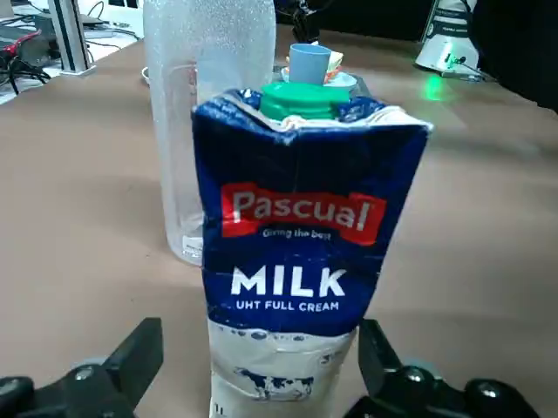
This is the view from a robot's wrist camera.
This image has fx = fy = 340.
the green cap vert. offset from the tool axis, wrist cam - Up 96 mm.
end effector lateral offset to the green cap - Right 10 mm.
